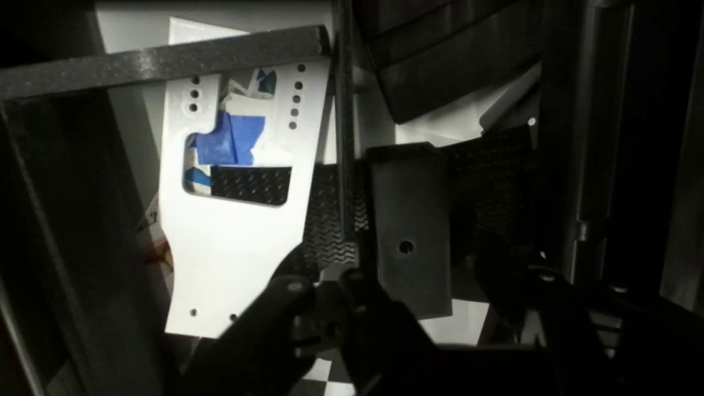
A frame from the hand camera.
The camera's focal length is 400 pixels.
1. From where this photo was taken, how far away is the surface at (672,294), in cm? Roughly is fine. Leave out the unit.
15
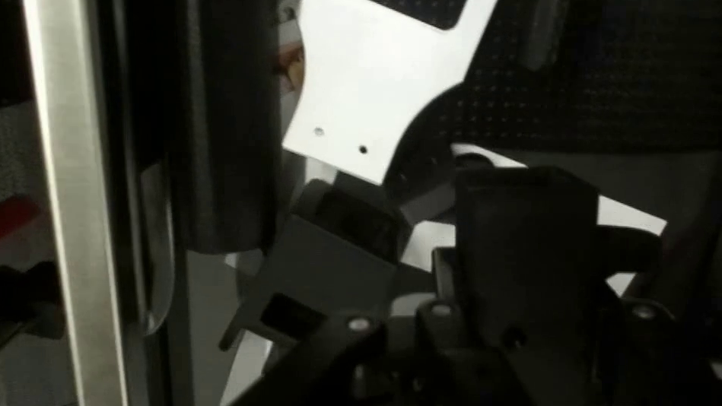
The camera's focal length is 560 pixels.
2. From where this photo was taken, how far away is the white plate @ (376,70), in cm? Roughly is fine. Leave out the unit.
22
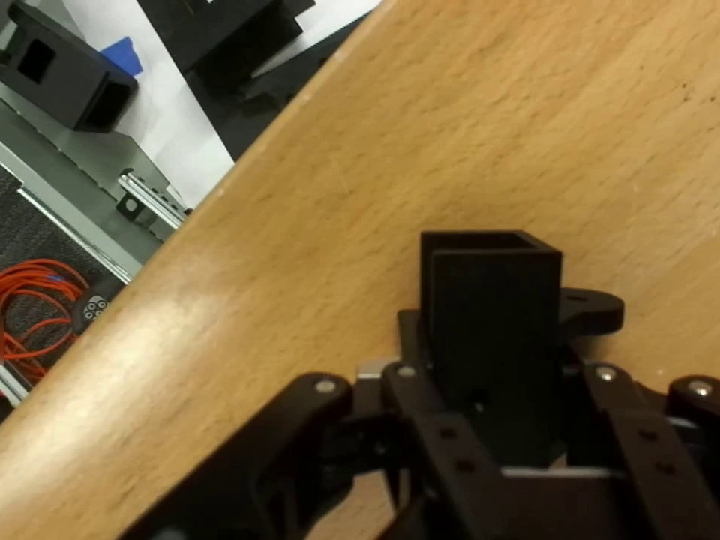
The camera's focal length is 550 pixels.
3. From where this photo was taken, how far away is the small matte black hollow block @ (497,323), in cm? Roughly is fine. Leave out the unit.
14
